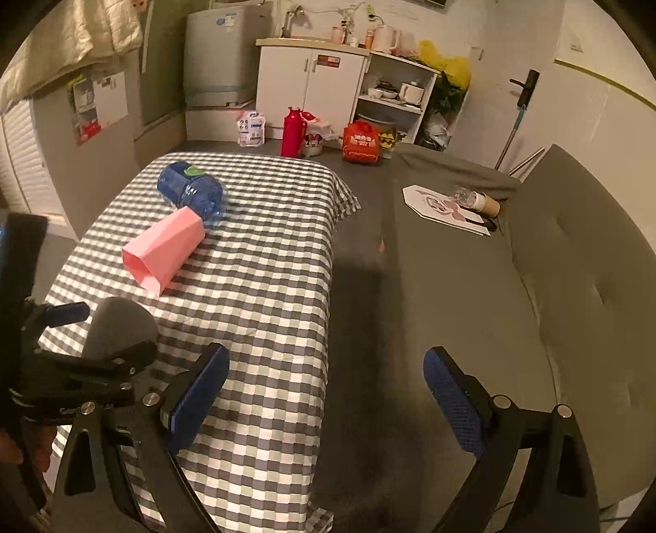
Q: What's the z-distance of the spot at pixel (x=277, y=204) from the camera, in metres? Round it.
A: 0.4
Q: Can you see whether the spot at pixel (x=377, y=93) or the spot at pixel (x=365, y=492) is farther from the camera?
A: spot at pixel (x=377, y=93)
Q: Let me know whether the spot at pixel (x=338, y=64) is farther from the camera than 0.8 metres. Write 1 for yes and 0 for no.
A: 1
